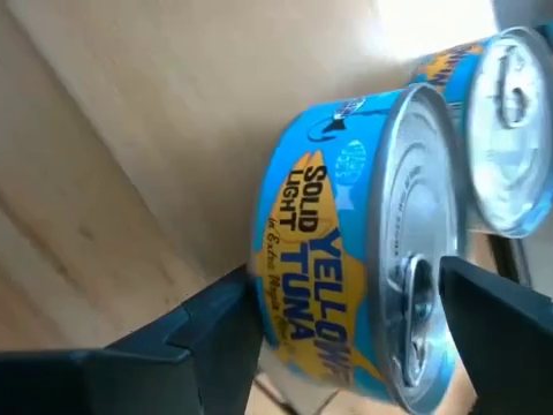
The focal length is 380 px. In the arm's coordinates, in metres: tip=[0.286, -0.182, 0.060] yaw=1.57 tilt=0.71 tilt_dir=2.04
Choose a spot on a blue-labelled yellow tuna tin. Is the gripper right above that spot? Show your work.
Blue-labelled yellow tuna tin: at (358, 235)
Spot straight below the gripper: (360, 272)
Offset right in the image ~ -0.025 m
Offset up in the image ~ 0.015 m
Image right, in the arm's axes = (cos(yaw), sin(yaw)) = (cos(1.57), sin(1.57)) = (0.001, 1.000)
Image up, in the arm's axes = (-sin(yaw), cos(yaw)) = (-1.000, 0.001)
Move = offset right * image right + offset up * image up = -0.025 * (0.001, 1.000) + 0.015 * (-1.000, 0.001) = (-0.015, -0.025) m
Goal = tip + move = (0.286, -0.182) + (-0.015, -0.025) = (0.271, -0.207) m
Length of the move = sqrt((-0.015)**2 + (-0.025)**2) = 0.029 m
Lined up (within 0.02 m)? 0.029 >= 0.02, so no
